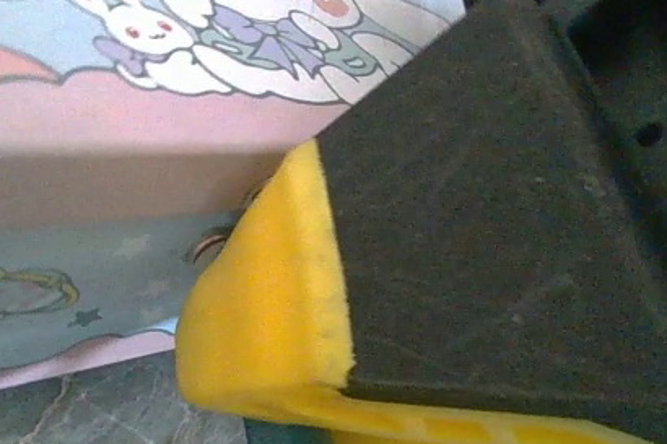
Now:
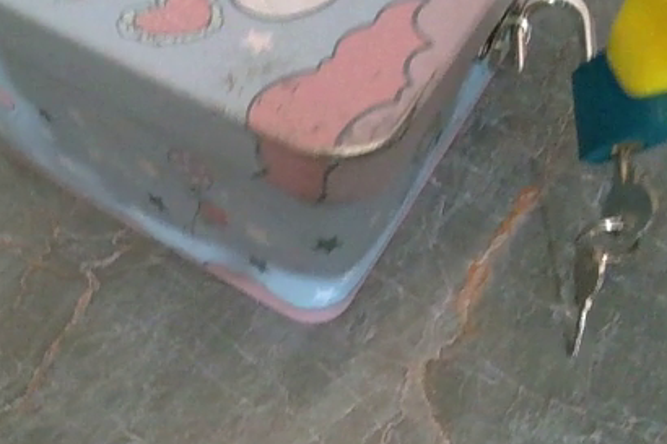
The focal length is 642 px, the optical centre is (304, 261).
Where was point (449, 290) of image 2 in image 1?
out of view
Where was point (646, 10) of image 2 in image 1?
moved
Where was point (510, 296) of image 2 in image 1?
out of view
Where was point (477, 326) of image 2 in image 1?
out of view
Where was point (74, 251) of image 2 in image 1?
out of view
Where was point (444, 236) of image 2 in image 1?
out of view
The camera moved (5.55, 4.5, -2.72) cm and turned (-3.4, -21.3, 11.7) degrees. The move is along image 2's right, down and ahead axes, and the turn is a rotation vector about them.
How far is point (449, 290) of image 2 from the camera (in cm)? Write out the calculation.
In image 1: out of view, so can't triangulate
Depth by eye ≈ 17.9 cm
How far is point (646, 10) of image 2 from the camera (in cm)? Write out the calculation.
In image 1: it moved, so can't triangulate
Depth by eye ≈ 13.7 cm
